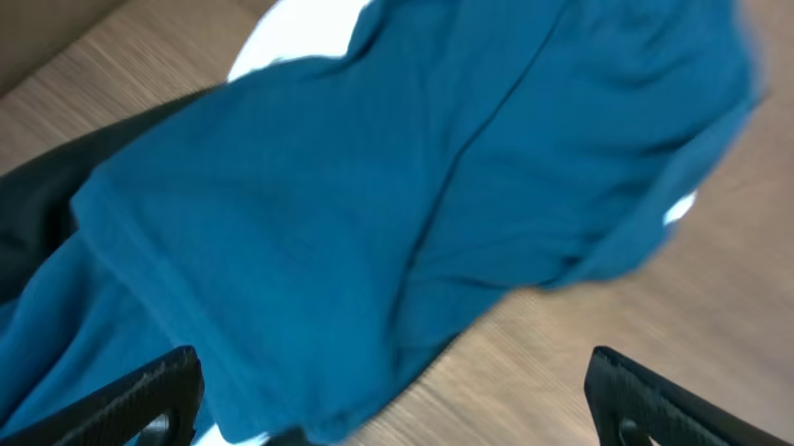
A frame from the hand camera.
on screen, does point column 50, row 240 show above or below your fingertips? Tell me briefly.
Point column 50, row 240 appears above the fingertips in the photo.
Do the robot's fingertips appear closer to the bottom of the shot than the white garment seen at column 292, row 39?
Yes.
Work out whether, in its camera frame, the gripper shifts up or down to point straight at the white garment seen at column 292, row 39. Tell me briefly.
Camera frame says up.
